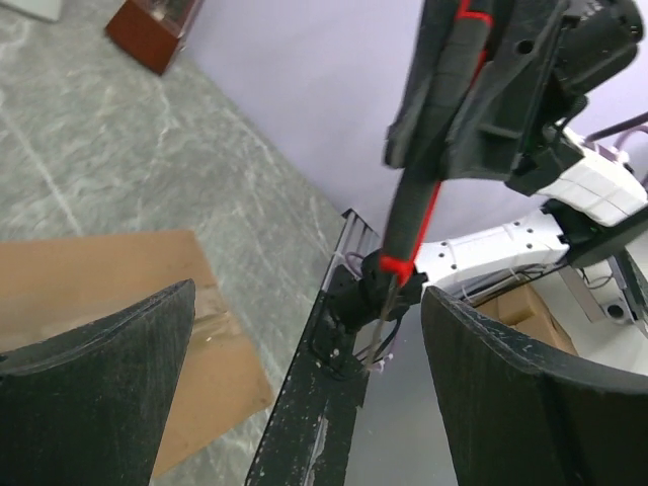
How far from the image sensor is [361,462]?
48.6 centimetres

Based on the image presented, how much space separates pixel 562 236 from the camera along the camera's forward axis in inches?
19.84

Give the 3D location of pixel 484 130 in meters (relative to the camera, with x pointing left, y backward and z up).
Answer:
(-0.079, -0.192, 0.056)

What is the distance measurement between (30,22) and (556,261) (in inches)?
28.52

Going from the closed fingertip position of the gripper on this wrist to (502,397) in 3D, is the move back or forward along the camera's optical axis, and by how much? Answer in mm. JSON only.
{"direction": "back", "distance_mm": 69}

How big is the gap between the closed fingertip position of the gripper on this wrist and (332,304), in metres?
0.450

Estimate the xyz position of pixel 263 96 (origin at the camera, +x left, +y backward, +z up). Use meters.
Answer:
(0.112, -0.751, 0.283)

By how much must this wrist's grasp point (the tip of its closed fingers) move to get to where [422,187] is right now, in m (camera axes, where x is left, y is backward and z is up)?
(-0.050, -0.025, 0.043)

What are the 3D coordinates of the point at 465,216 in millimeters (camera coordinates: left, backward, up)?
(-284, -789, 59)

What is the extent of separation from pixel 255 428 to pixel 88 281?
0.240m

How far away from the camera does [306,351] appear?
20.49 inches

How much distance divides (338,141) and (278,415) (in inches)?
20.36

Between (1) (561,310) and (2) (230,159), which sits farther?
(1) (561,310)

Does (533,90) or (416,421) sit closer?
(533,90)

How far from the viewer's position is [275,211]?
0.644 metres

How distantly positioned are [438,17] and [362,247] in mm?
606

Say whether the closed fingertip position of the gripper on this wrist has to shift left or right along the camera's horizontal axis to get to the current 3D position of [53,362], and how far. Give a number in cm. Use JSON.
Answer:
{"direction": "left", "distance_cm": 4.5}

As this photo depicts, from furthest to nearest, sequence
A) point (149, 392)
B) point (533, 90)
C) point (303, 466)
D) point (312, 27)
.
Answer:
point (312, 27)
point (303, 466)
point (533, 90)
point (149, 392)

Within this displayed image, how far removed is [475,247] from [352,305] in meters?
0.184

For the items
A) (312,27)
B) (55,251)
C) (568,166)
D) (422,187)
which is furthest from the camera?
(312,27)

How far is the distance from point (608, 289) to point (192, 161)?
0.793m

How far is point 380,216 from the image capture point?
833mm

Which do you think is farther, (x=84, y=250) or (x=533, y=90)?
(x=84, y=250)

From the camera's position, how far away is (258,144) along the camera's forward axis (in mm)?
716

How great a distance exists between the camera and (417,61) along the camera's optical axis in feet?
0.627

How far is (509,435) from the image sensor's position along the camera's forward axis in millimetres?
78

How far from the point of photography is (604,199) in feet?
1.400
